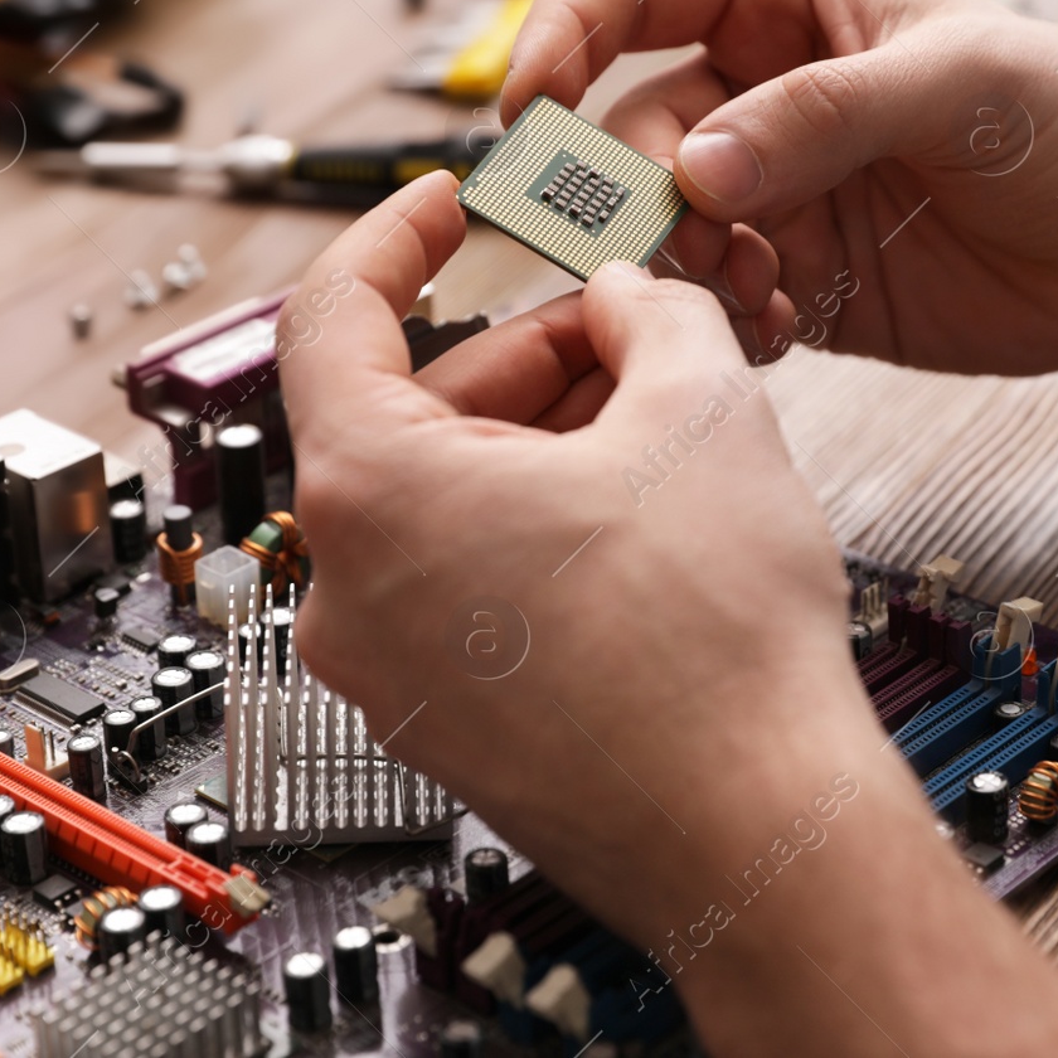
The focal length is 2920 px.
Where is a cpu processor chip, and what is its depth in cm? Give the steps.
Pixel: (573, 190)
Opposite edges: (483, 159), (671, 227)
Size in the image = sqrt((671 - 483)^2 + (227 - 159)^2) = 200 px
True size ≈ 3.4 cm
Depth = focal length * true size / size in the image = 2920 * 3.4 / 200 = 49.6 cm
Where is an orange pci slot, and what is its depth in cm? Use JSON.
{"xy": [69, 819], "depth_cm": 43.4}
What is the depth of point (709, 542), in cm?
41.8
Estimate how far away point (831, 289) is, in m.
0.569
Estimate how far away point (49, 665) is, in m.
0.474
